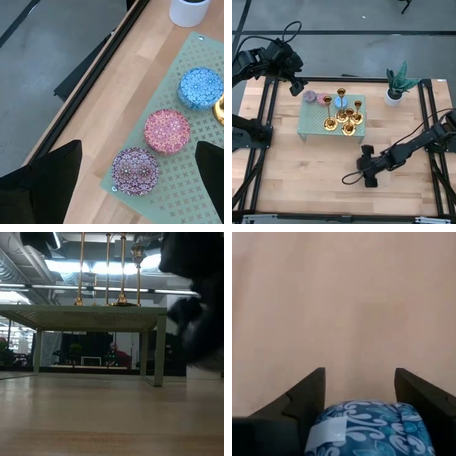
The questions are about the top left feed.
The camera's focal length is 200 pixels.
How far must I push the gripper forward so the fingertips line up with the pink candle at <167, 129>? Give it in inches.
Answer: The pink candle at <167, 129>: 6.3 in.
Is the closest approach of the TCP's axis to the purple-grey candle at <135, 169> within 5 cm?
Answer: no
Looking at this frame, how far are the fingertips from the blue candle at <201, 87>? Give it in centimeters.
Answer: The gap is 22.4 cm.
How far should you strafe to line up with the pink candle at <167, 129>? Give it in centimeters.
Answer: 5.6 cm to the right to line up with the pink candle at <167, 129>.
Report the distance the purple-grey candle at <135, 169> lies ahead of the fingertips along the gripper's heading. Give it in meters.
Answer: Looks like 0.128 m.
